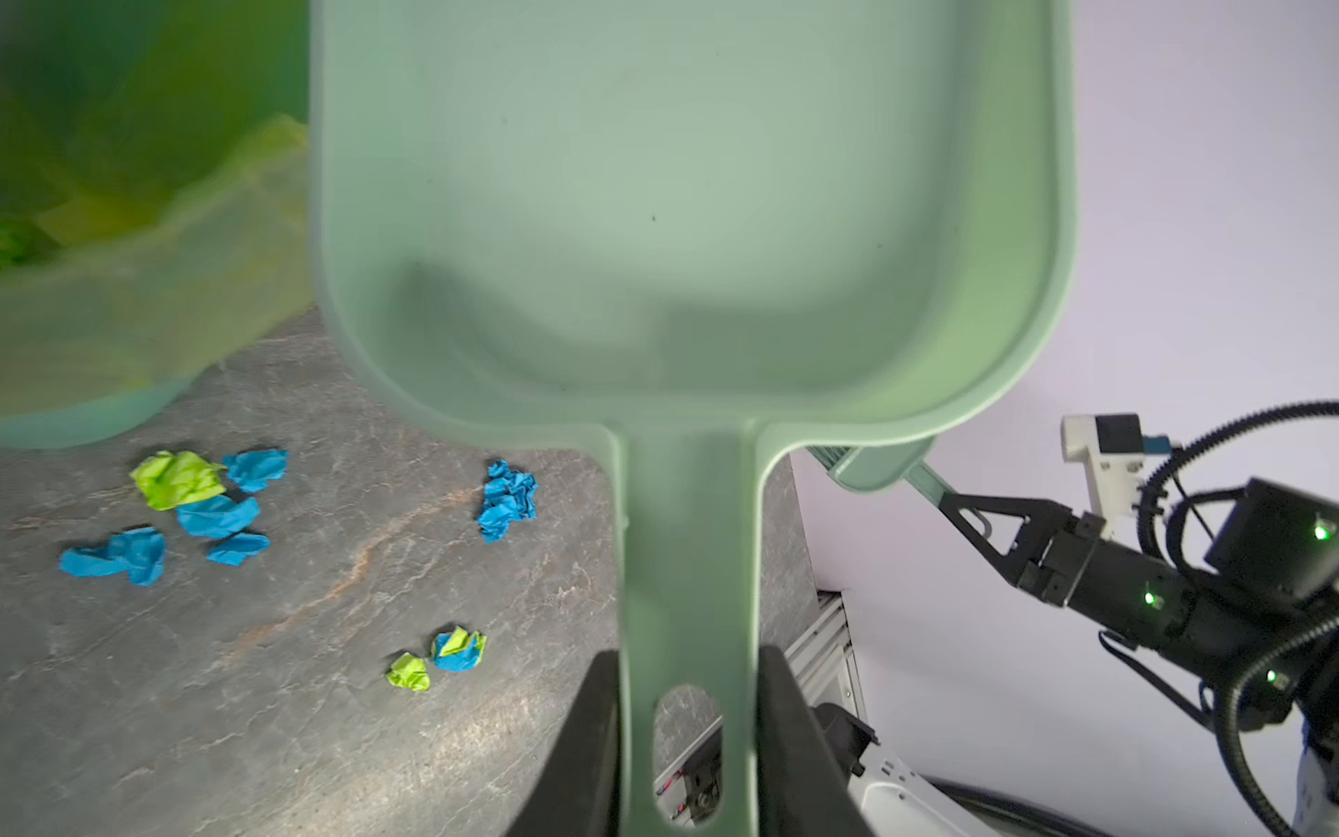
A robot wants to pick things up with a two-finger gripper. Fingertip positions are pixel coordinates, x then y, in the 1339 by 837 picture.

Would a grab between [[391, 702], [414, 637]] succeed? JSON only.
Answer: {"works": true}

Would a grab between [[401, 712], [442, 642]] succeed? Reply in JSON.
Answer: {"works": false, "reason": "slips"}

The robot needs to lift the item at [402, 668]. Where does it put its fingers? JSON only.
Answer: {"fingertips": [[394, 697], [420, 644]]}

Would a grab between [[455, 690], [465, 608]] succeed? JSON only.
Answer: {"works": true}

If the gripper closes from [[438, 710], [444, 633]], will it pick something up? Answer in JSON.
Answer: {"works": false, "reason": "finger_hits_object"}

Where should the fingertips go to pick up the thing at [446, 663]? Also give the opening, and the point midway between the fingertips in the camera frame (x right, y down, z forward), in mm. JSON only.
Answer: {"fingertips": [[455, 686], [456, 612]], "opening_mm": 49, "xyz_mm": [-167, 167, 355]}

